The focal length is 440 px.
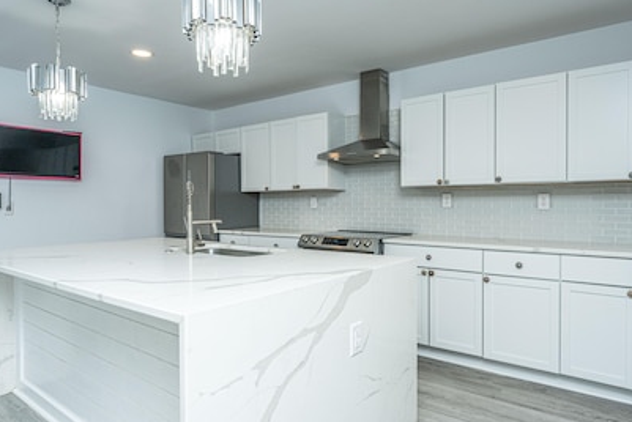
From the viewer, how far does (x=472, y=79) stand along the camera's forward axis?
11.8 feet

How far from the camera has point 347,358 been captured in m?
1.65

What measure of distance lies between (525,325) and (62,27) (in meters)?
3.68

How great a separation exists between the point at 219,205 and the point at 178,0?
2337mm

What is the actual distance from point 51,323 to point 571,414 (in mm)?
2901

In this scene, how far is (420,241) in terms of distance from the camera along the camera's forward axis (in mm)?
3248

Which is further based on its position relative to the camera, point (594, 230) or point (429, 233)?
point (429, 233)

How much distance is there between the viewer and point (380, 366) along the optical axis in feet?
6.08

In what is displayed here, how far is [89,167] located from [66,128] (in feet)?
1.40

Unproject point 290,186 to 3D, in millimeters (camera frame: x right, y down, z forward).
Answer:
(-250, -242, 4419)

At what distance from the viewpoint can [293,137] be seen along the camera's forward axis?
4383mm

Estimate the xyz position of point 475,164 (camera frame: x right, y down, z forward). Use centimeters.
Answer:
(119, -34, 325)

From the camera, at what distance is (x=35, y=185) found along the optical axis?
409cm

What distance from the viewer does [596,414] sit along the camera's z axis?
2395 mm

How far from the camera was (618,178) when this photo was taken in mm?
2690

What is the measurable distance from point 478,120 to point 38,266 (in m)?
2.89

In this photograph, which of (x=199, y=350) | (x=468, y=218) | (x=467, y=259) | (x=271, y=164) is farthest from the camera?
(x=271, y=164)

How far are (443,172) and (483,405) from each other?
169cm

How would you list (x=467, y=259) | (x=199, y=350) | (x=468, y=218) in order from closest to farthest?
(x=199, y=350) < (x=467, y=259) < (x=468, y=218)

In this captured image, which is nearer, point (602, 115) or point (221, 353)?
point (221, 353)

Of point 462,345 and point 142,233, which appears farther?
point 142,233

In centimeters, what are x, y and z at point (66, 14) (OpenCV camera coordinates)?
(-159, -125, 282)

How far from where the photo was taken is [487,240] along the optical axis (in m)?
3.33
